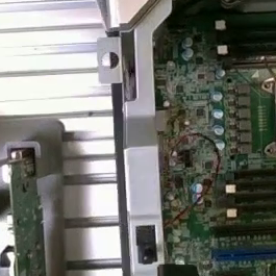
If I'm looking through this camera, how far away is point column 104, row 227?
37.4 centimetres

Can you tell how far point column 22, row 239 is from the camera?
30.6 centimetres

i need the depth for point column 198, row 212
35.6 centimetres

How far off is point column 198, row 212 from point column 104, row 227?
8.7 centimetres

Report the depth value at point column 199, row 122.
35.7 centimetres

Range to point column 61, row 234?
37.4 centimetres

